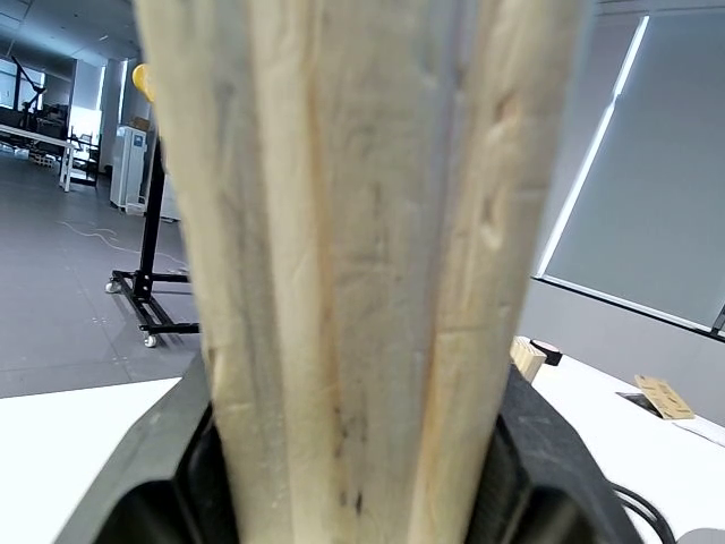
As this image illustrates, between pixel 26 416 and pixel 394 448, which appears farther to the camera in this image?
pixel 26 416

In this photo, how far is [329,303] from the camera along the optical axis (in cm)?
5.1

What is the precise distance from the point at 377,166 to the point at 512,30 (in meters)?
0.022

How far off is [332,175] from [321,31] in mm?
16

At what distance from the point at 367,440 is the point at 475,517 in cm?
2.5

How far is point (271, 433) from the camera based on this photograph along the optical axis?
0.059 m

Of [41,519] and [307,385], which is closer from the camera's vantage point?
[307,385]

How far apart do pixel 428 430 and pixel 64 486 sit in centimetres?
38.8

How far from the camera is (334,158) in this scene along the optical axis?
44mm

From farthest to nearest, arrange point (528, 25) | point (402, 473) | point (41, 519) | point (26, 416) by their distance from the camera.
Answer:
point (26, 416)
point (41, 519)
point (402, 473)
point (528, 25)

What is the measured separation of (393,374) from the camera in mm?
55

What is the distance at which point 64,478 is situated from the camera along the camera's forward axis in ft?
0.992

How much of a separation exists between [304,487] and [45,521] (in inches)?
13.49

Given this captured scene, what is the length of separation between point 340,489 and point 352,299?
1.42 inches

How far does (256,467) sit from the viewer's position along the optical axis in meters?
0.061

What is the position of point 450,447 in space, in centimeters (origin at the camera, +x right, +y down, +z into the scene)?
(1.5, 2.6, 5.9)

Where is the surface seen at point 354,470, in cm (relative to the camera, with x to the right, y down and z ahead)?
(-0.1, 3.1, 6.1)

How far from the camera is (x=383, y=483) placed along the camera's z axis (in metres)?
0.062

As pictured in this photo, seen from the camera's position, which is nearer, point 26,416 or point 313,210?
point 313,210

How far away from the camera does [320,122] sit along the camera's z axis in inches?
1.70

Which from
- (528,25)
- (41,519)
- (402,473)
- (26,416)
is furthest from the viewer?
(26,416)

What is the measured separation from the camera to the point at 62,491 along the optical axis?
0.291m

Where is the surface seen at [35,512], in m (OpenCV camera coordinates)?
(-0.260, 0.172, 0.266)
